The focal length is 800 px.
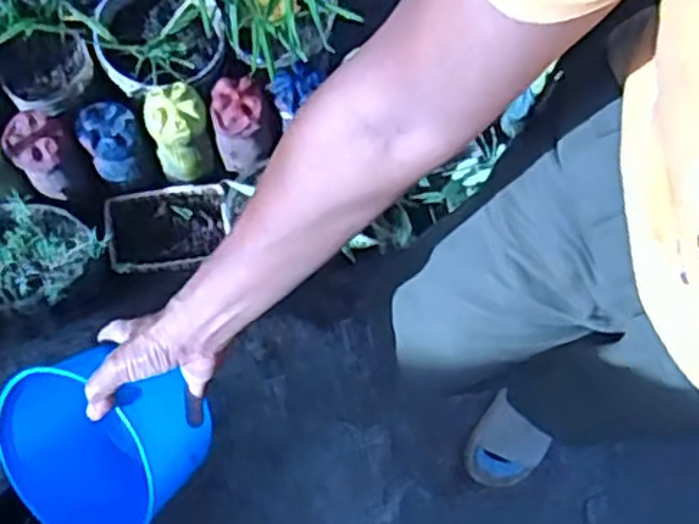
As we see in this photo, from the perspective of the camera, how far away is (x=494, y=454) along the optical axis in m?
1.296

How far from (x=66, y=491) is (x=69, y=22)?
817mm

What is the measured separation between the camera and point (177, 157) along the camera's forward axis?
4.159 ft

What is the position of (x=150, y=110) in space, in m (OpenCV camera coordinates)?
(-0.303, -0.229, 1.217)

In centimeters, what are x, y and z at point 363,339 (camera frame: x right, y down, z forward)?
(2.2, 13.2, 137.1)

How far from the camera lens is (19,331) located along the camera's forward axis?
4.373ft

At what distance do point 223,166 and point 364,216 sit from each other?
0.900 meters

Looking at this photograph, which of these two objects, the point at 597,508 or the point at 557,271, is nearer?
the point at 557,271

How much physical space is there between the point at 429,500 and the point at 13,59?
38.63 inches

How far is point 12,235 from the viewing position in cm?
117.6

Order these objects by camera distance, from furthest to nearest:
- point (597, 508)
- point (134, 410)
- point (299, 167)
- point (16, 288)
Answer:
point (597, 508) > point (16, 288) > point (134, 410) > point (299, 167)

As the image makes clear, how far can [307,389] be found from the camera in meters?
1.347

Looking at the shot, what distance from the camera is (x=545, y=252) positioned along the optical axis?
2.109 feet

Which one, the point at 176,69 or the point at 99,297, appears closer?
the point at 176,69

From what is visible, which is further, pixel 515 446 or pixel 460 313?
pixel 515 446

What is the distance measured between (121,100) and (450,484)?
2.665ft

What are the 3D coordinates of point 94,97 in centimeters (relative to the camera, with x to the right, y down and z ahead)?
(-40.0, -25.7, 125.2)

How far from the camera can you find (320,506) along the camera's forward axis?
1280mm

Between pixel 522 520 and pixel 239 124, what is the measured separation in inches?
30.13

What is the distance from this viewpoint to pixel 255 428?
1.311 meters

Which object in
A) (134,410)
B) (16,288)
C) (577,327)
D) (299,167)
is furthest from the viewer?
(16,288)

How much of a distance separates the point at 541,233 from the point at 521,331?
12.2cm

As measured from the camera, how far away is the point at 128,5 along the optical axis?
1.284m
